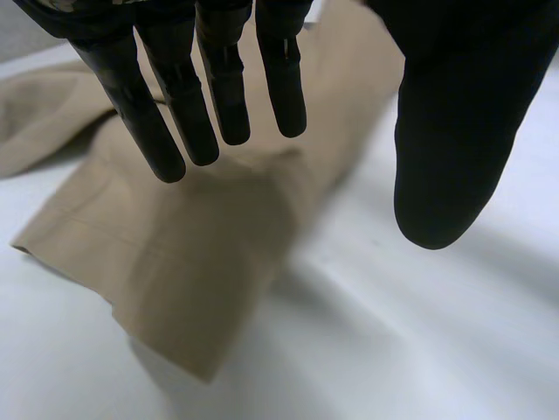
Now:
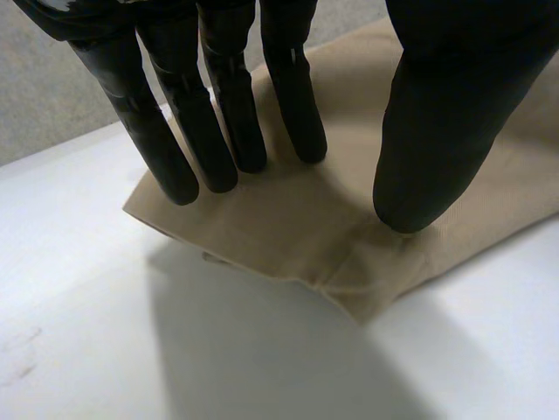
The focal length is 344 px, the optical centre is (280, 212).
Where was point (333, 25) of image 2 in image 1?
out of view
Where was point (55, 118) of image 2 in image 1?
out of view
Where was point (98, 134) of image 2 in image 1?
out of view
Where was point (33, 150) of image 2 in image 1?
out of view
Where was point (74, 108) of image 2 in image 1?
out of view
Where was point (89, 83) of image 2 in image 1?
out of view
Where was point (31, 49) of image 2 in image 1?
out of view
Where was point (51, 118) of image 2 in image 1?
out of view
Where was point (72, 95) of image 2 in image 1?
out of view
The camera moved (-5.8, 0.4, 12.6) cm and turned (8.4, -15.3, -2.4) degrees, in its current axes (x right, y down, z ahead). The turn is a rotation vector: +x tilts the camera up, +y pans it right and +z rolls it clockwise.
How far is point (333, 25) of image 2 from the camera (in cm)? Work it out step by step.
Match in image 1: out of view, so can't triangulate
Depth ≈ 74.5 cm
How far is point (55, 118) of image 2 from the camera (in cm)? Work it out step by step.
Match in image 1: out of view, so can't triangulate
Depth ≈ 61.4 cm
